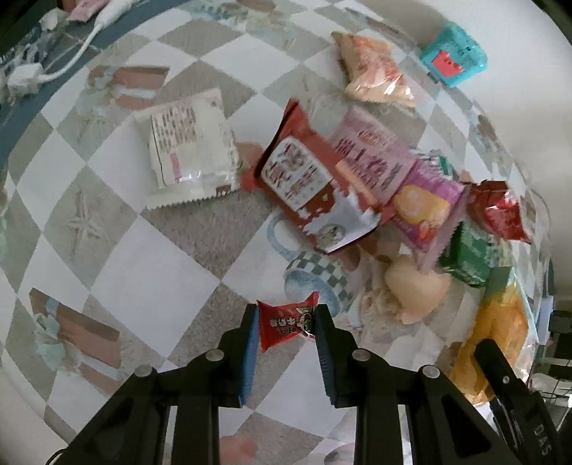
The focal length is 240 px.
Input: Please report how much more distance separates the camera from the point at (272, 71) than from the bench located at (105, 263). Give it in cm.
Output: 5.1 cm
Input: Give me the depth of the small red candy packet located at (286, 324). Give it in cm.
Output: 11.6 cm
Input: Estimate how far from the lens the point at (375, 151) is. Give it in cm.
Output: 12.6 cm
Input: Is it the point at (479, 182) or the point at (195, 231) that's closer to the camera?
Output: the point at (195, 231)
